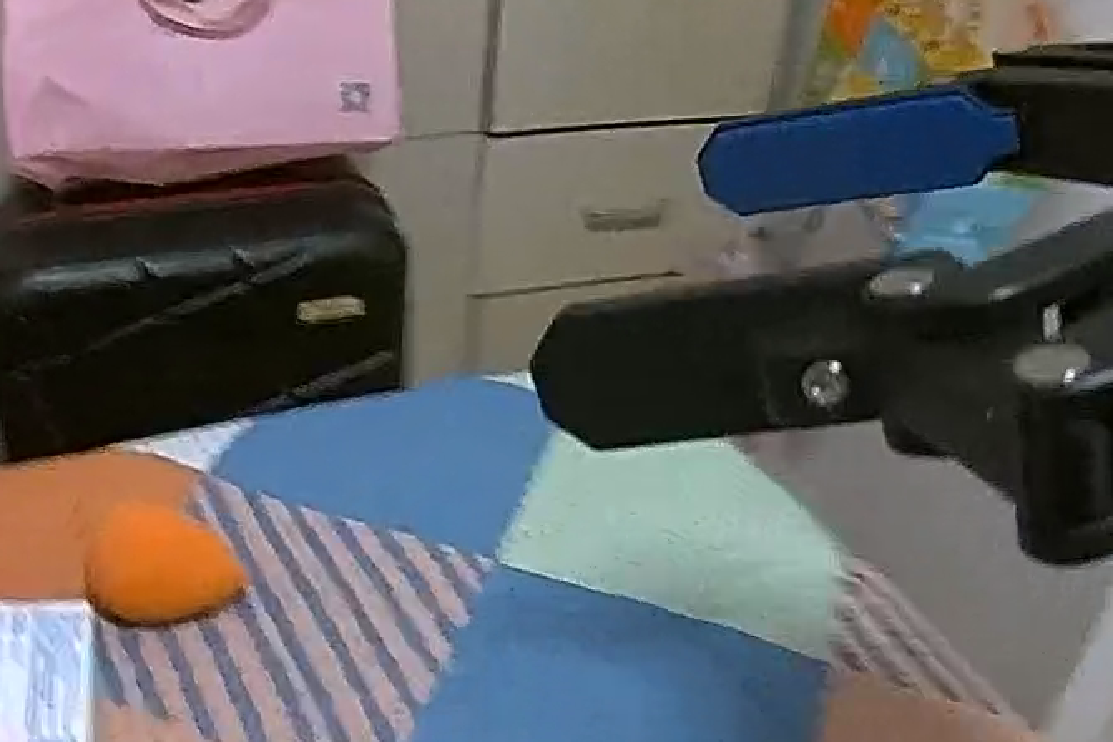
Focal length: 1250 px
> What width must the gripper clear to close on the orange egg-shaped sponge near (155, 563) (m)?
0.050
> distance from camera to the orange egg-shaped sponge near (155, 563) (m)?
0.389
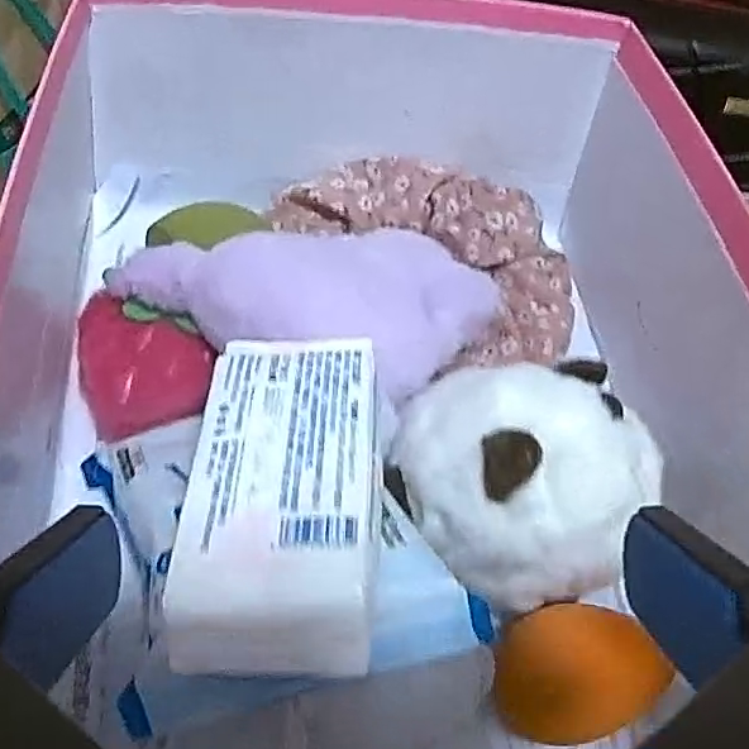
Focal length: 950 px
> What width must the gripper clear to close on the white tissue pack near (277, 533) (m)?
0.041
> distance from camera to the purple plush near (390, 287) (m)?
0.280
